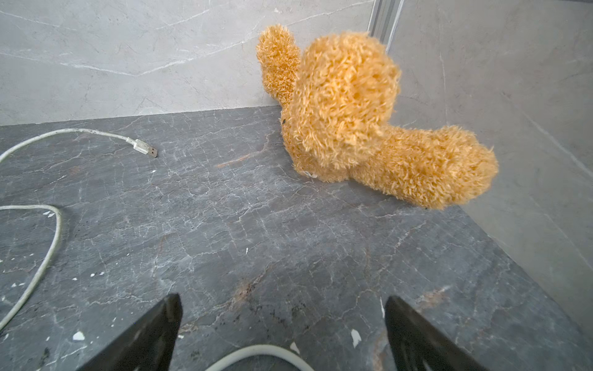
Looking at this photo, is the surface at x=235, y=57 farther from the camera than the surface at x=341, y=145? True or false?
True
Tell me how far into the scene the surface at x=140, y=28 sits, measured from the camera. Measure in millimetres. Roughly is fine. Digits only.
318
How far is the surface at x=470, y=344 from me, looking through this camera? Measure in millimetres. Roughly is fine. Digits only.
157
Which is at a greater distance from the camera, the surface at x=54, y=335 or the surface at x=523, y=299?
surface at x=523, y=299
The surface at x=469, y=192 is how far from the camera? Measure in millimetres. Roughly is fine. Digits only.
161
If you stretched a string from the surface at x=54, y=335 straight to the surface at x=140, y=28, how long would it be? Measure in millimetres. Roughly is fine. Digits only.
371
